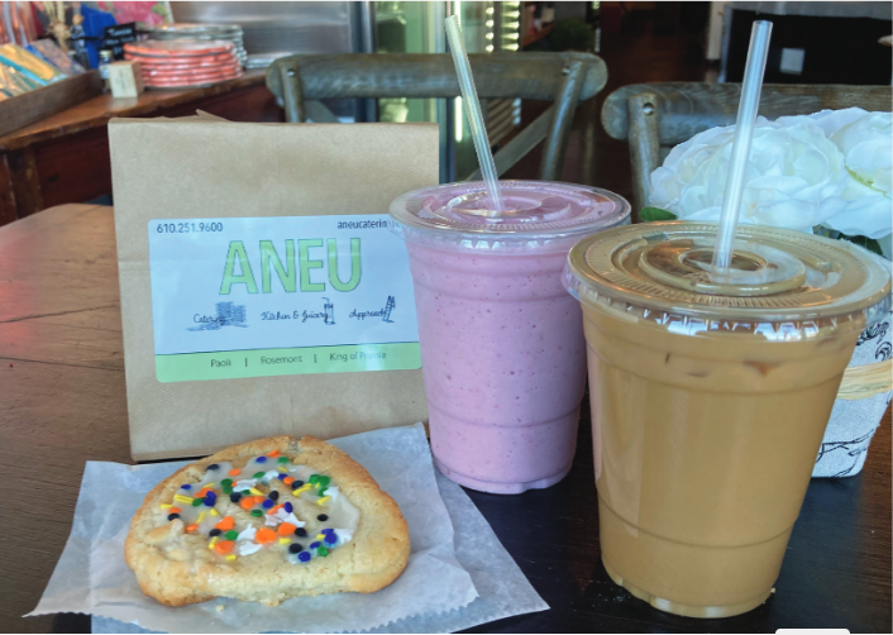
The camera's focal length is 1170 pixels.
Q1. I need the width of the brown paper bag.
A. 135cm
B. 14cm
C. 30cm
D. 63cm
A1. B

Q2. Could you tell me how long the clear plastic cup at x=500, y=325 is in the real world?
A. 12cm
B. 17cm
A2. A

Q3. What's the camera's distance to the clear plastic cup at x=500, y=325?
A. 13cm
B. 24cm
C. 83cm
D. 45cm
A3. D

